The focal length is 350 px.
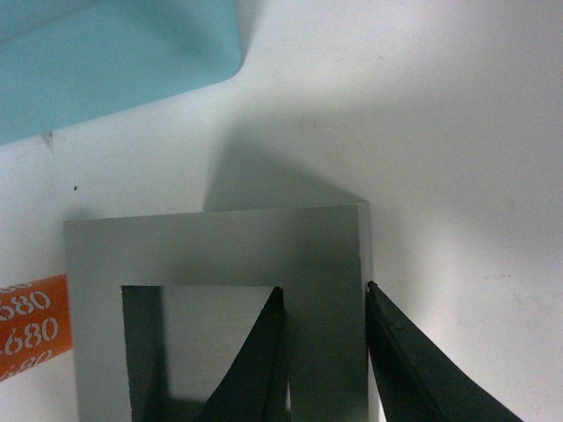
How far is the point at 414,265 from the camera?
0.154m

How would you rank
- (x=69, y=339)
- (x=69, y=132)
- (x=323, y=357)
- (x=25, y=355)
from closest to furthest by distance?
(x=323, y=357) < (x=25, y=355) < (x=69, y=339) < (x=69, y=132)

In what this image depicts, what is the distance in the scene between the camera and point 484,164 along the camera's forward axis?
14.3 centimetres

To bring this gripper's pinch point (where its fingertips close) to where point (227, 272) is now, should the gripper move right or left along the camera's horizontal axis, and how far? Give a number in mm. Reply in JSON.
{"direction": "left", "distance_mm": 23}

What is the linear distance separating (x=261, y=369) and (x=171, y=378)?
0.198ft

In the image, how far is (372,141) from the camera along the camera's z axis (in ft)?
0.516

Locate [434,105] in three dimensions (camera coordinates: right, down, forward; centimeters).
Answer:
(6.4, -4.6, 14.8)

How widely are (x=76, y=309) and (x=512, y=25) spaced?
0.617ft

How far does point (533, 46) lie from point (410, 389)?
141 millimetres

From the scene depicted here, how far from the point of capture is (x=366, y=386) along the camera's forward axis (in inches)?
3.44

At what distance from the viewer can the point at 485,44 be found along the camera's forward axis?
0.461 ft

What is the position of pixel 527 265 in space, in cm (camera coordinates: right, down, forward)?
(9.9, 2.0, 14.0)

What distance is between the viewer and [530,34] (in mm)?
136

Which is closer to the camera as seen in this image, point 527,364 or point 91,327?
point 91,327

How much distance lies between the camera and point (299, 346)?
0.091 metres

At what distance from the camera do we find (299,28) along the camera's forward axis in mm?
165

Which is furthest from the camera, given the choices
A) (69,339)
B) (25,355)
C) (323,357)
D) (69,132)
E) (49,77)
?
(69,132)

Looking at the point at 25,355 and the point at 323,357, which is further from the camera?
the point at 25,355

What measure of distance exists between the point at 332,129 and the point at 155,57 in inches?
3.19

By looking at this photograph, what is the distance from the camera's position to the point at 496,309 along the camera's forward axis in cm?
14.4

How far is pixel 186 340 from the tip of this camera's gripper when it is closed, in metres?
0.044

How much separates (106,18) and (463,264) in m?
0.157

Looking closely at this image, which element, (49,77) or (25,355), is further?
(25,355)

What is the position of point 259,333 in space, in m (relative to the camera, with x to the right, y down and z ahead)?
(-0.005, 0.027, 0.079)

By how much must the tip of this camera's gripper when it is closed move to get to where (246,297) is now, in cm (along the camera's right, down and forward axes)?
(-1.9, 0.2, 0.5)

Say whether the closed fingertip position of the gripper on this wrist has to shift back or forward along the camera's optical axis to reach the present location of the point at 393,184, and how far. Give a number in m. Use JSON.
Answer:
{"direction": "forward", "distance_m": 0.055}

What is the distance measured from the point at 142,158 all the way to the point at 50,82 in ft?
0.208
